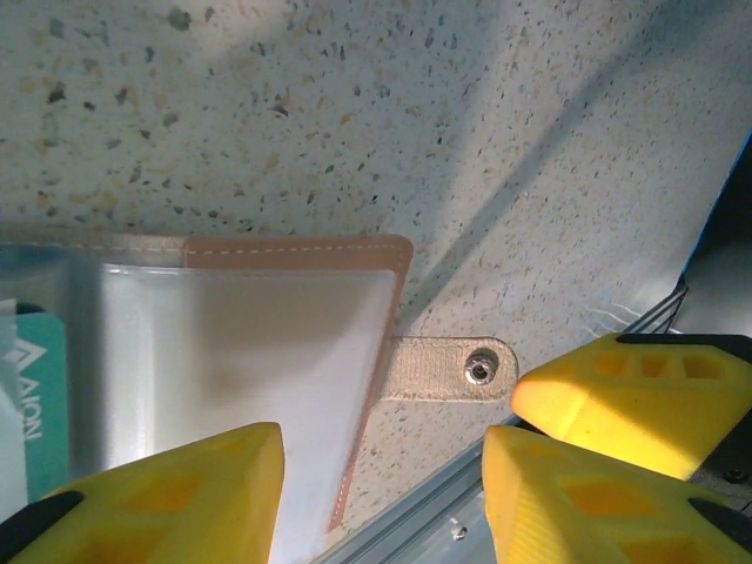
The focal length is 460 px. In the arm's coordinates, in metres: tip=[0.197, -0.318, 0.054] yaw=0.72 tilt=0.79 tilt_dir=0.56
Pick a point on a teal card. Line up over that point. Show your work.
Teal card: at (35, 405)
Spot straight below the gripper: (281, 362)
Error right in the image ≈ -0.046 m
Error up in the image ≈ 0.024 m (measured in the arm's xy plane; from this camera angle, the point appears below the landing spot)
Image right, in the arm's axes = (cos(yaw), sin(yaw)) = (cos(0.72), sin(0.72)) = (0.752, 0.659)
Image up, in the arm's axes = (-sin(yaw), cos(yaw)) = (-0.659, 0.752)
Move = error right · image right + error up · image up = -0.046 · (0.752, 0.659) + 0.024 · (-0.659, 0.752) = (-0.050, -0.012) m
Target = tip + move = (0.197, -0.318) + (-0.050, -0.012) = (0.147, -0.330) m
Length of the move = √((-0.050)² + (-0.012)²) = 0.051 m
Lined up already (within 0.02 m)? 0.051 ≥ 0.02, so no
